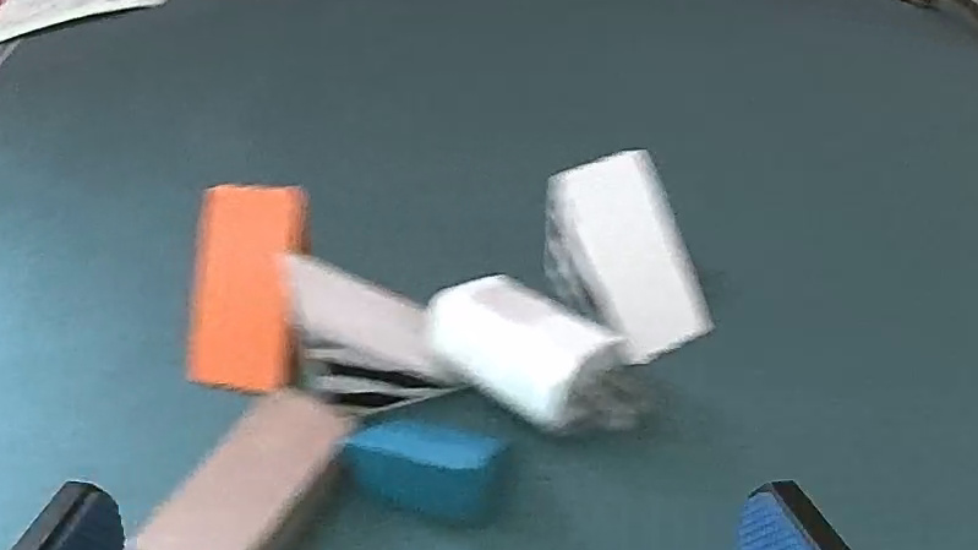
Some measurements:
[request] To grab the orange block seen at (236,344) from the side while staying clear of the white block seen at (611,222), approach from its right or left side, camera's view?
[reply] Left
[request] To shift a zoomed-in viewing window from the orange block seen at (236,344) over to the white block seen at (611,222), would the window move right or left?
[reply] Right
